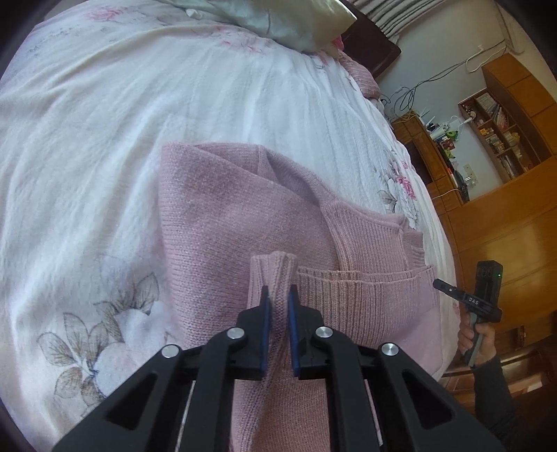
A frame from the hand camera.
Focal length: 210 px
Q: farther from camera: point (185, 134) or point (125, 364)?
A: point (185, 134)
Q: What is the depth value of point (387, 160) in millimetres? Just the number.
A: 480
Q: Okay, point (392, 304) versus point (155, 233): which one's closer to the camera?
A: point (155, 233)
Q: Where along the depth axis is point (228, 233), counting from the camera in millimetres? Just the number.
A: 137
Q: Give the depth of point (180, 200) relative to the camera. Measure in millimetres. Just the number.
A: 123
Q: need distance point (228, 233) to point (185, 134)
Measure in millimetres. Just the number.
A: 111
